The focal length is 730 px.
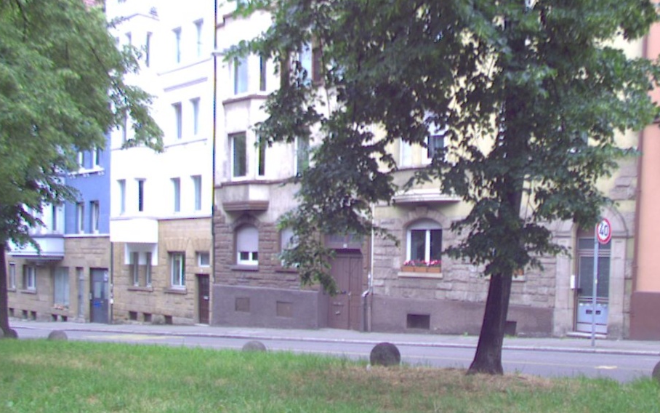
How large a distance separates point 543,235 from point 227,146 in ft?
74.0

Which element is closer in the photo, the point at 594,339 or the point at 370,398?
the point at 370,398

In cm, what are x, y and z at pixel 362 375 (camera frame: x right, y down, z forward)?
(42, 212, 919)

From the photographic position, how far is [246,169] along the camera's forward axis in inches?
1235

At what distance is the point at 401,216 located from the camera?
23163 millimetres

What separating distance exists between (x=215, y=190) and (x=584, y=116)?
24217 mm

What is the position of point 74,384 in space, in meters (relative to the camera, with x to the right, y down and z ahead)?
(-3.42, 2.32, 9.77)

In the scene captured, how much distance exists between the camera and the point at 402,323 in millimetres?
22750

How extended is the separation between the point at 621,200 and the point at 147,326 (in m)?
29.8

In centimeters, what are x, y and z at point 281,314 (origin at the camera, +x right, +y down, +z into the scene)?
(-180, 392, 2694)

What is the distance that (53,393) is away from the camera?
9372 millimetres

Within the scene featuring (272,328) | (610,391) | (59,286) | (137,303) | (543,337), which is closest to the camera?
(610,391)

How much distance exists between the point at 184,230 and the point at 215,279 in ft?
10.2

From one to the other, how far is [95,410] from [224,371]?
2456mm

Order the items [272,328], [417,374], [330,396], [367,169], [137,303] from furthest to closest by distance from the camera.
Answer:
[137,303] > [272,328] > [417,374] > [367,169] > [330,396]

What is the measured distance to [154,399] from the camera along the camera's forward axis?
26.4 feet

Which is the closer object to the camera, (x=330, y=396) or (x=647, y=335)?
(x=330, y=396)

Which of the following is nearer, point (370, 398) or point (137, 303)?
point (370, 398)

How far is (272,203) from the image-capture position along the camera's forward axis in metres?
27.8

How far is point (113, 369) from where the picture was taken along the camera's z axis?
11.4 meters

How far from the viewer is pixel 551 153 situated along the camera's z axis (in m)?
7.32

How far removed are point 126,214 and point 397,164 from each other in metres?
26.9

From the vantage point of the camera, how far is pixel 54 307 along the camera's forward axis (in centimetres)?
4070
